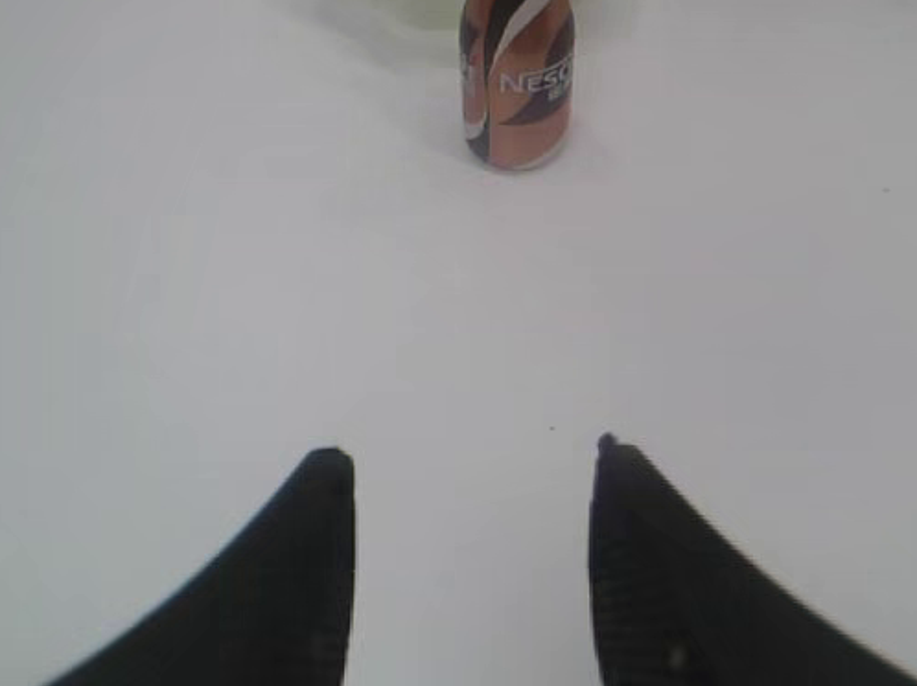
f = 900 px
Which way is the bottle seen at 518,17 from the hand, and how far along each of the hand's axes, in centimeters?

2.5 cm to the right / 3.3 cm up / 33.5 cm forward.

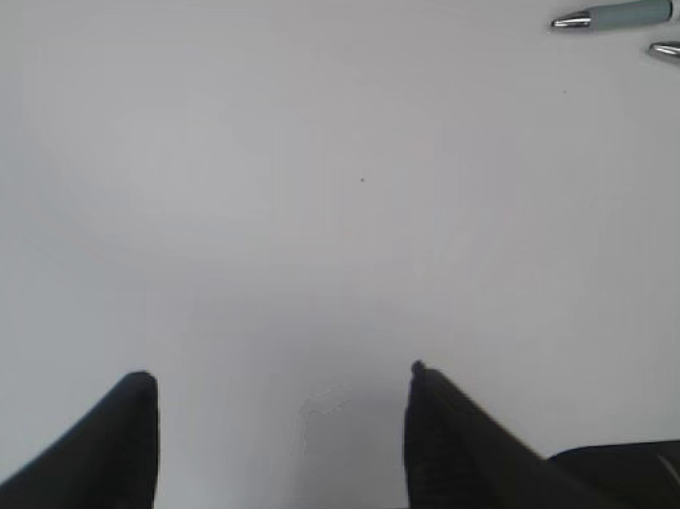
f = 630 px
Which way is the pen seen at 658,10 from the hand, and how far along each of the hand's axes, in centimeters?

18.4 cm to the right / 7.0 cm up / 22.9 cm forward.

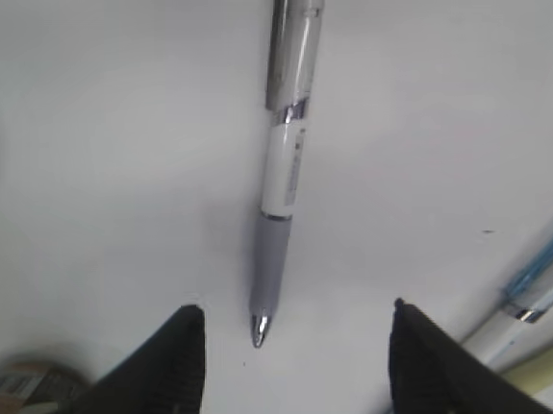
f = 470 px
Which way is the pen seen at 298,18 from the hand, and how far along each of the hand's axes, in centimeters?

0.0 cm to the right / 7.7 cm up / 5.9 cm forward.

